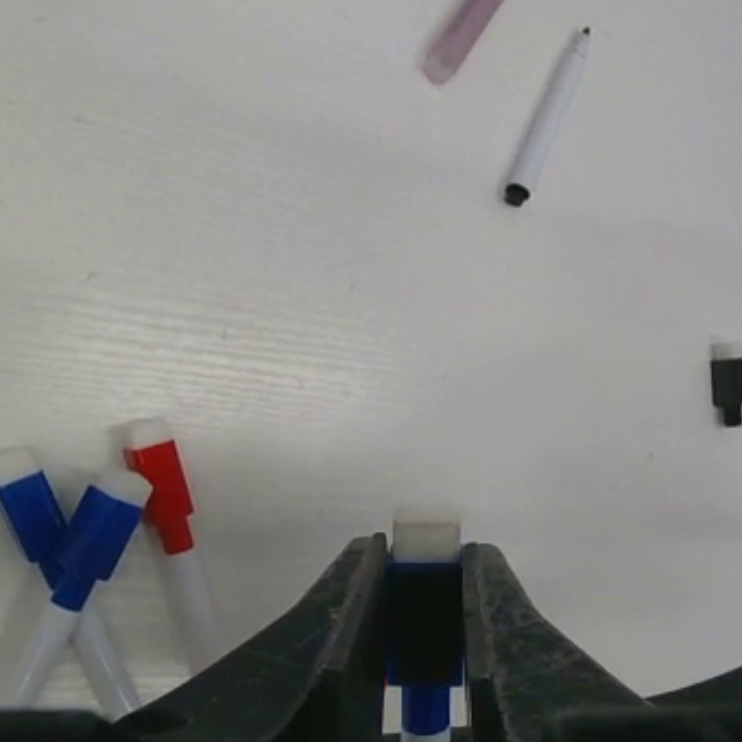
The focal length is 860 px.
**Question:** What distance separates the blue cap at [108, 516] from the camera?
**Answer:** 22.9 centimetres

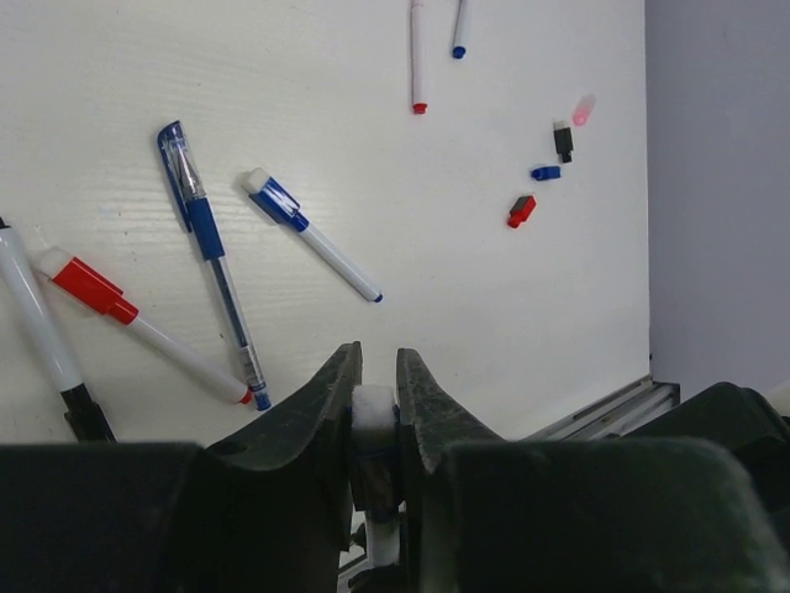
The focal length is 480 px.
**Question:** What distance separates the red cap at [78, 278] from the camera?
**Answer:** 19.2 centimetres

